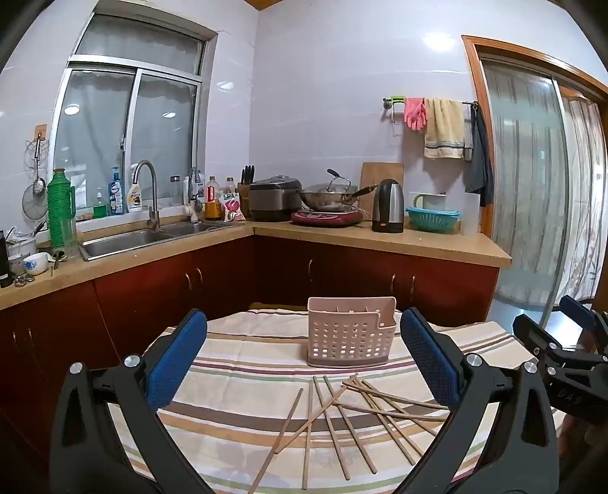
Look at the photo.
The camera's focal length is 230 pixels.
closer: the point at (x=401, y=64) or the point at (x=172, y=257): The point at (x=172, y=257)
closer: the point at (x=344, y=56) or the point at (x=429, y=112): The point at (x=429, y=112)
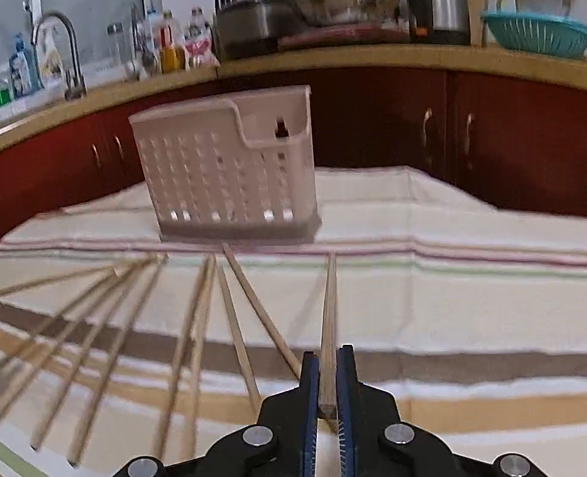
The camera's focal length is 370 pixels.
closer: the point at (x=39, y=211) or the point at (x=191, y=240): The point at (x=191, y=240)
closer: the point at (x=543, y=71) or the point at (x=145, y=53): The point at (x=543, y=71)
